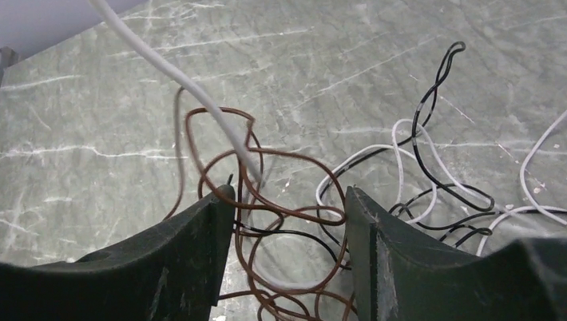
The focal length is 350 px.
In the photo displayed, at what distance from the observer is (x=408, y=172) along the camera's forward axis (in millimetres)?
191

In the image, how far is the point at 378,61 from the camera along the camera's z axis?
0.752 ft

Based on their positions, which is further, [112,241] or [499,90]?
[112,241]

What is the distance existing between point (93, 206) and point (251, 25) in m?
0.185

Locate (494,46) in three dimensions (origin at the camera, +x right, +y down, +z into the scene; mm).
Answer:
(132, -71, 206)

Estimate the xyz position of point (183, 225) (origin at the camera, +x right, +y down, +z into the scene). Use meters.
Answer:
(-0.028, 0.018, 0.098)

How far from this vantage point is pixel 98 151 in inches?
11.09

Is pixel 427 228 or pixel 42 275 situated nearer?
pixel 42 275

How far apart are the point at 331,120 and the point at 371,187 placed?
2.10 inches

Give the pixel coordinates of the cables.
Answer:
(293, 213)

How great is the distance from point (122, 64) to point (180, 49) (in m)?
0.060

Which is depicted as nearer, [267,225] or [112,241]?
[267,225]

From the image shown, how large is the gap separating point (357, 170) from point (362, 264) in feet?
0.338

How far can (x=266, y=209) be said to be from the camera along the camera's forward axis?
0.692ft

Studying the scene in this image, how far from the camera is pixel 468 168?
0.596ft

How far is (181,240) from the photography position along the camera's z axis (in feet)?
0.292

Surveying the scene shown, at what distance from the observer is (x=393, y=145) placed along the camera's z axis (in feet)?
0.660

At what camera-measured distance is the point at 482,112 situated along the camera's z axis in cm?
19.1
